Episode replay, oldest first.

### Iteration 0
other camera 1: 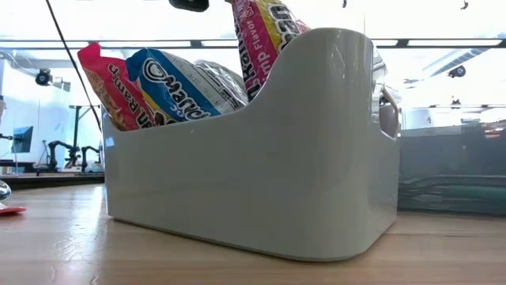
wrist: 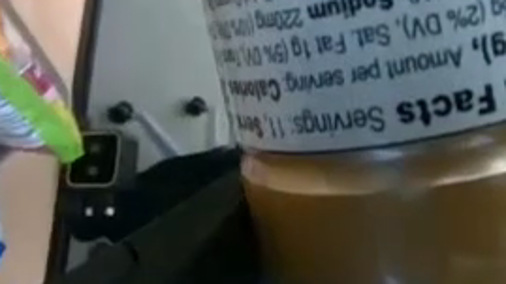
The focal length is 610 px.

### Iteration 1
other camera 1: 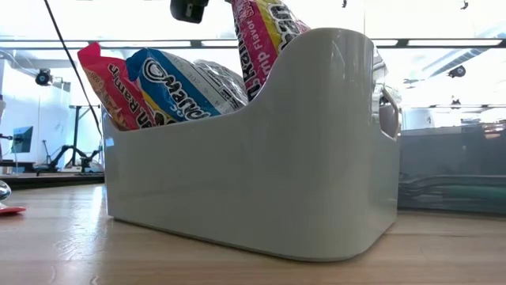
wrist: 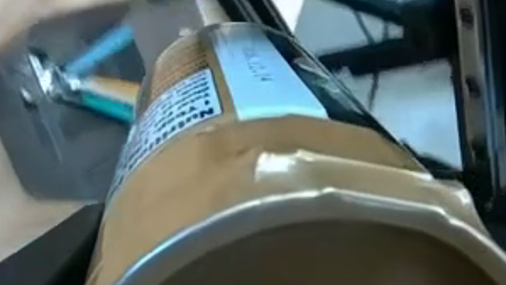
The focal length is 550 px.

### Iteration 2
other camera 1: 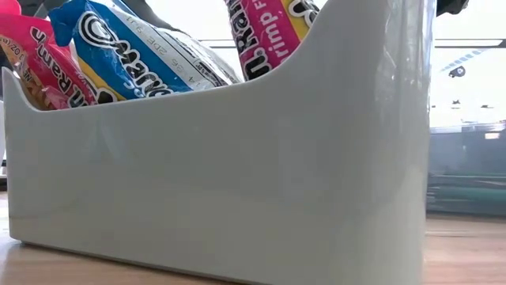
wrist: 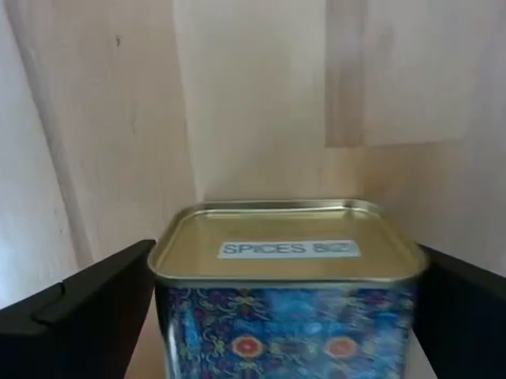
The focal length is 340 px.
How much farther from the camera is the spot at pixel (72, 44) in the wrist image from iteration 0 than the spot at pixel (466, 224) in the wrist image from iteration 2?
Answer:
422 mm
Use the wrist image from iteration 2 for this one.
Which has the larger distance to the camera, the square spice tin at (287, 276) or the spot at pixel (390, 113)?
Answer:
the spot at pixel (390, 113)
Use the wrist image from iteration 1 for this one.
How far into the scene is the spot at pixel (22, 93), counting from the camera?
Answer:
366 mm
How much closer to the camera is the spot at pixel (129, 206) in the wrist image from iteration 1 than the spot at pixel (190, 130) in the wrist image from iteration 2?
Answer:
33 mm
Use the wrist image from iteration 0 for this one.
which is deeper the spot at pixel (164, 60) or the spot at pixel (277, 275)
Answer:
the spot at pixel (164, 60)
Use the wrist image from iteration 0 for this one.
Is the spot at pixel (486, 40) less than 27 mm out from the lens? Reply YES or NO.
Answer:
NO
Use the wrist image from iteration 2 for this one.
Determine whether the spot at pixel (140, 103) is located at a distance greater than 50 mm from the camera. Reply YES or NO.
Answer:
YES
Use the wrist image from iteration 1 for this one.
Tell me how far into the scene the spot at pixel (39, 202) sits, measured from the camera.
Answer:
427 mm
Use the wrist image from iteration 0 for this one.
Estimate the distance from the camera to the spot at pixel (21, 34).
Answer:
371 mm
